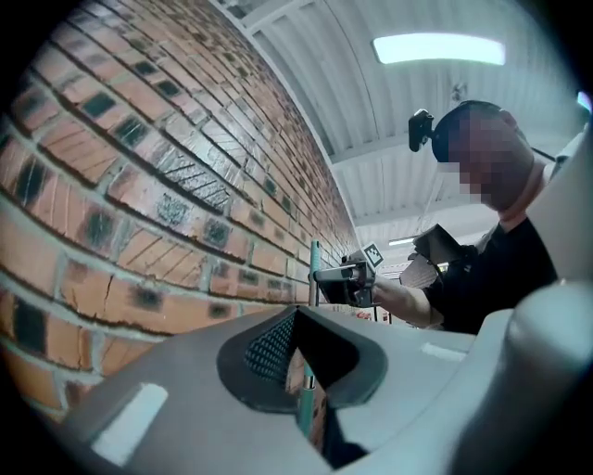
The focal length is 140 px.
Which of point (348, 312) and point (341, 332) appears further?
point (348, 312)

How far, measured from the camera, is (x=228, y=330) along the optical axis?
61mm

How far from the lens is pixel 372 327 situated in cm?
6.3

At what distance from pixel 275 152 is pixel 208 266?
39.9cm

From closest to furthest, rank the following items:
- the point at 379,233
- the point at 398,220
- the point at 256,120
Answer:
the point at 256,120
the point at 398,220
the point at 379,233

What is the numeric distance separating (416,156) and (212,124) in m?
2.274

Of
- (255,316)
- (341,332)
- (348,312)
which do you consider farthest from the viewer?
(348,312)

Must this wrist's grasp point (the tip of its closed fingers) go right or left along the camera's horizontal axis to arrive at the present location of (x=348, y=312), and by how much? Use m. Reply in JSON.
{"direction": "right", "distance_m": 0.393}

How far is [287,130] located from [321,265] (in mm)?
629

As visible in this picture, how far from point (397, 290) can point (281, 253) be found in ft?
1.077

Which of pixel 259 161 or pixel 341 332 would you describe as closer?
pixel 341 332

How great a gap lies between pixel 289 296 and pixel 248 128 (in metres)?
0.463

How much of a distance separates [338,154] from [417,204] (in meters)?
1.992

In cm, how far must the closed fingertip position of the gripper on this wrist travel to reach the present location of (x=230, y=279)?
15.6

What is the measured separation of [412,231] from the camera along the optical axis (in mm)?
3085

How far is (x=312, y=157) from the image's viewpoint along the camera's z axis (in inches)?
31.49

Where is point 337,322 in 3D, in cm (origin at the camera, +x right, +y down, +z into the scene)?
(2.5, 5.2, 7.5)

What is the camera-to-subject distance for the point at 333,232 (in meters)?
0.880

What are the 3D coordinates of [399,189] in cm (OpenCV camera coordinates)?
(172.7, -78.5, 196.0)

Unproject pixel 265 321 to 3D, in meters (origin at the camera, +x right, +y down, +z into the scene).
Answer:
(-0.020, 0.054, 0.080)

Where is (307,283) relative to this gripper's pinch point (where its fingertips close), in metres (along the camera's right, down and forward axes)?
(0.027, 0.099, 0.332)

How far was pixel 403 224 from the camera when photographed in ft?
9.435

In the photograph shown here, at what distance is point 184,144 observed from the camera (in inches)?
6.50

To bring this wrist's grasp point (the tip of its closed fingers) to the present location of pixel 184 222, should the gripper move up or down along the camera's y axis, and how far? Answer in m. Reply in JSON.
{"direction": "up", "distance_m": 0.073}

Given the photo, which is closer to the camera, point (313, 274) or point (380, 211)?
point (313, 274)

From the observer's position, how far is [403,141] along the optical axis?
114.7 centimetres

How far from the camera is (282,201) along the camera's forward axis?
399 mm
